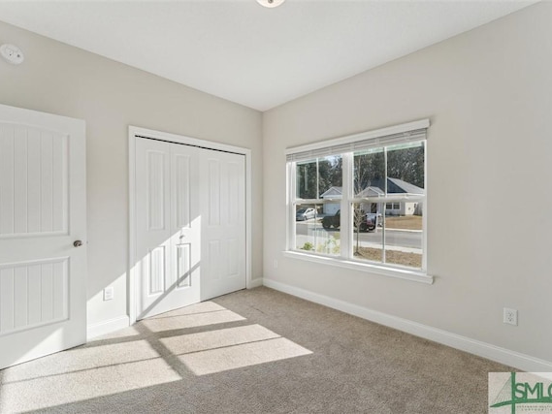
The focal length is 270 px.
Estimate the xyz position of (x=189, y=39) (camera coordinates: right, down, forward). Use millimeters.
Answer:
(-785, -1525, 2478)

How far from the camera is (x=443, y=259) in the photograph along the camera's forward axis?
250 centimetres

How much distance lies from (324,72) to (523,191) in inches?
85.9

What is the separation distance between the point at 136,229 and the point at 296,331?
203 cm

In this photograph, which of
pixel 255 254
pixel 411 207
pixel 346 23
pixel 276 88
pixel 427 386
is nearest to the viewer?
pixel 427 386

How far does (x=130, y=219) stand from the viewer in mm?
2928

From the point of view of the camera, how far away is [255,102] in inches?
155

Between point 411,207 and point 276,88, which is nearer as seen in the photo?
point 411,207

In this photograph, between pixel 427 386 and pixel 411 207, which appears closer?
pixel 427 386

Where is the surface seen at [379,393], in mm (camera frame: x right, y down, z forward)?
(706, 1268, 1851)

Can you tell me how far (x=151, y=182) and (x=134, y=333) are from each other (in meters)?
1.59

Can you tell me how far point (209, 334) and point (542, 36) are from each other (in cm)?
374

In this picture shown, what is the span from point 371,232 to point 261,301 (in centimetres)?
168

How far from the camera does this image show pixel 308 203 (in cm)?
378

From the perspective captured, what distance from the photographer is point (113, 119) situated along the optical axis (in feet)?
9.31

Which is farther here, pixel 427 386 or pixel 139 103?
pixel 139 103

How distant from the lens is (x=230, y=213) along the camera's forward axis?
13.0ft

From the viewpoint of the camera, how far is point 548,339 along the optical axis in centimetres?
200

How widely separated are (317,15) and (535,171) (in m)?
2.06

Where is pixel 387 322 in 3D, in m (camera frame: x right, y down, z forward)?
(1.17, 1.22, 2.86)

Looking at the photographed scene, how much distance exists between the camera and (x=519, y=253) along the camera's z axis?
2.12m

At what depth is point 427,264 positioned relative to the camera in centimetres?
262

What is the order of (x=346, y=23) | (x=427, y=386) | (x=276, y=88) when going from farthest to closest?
(x=276, y=88) > (x=346, y=23) > (x=427, y=386)
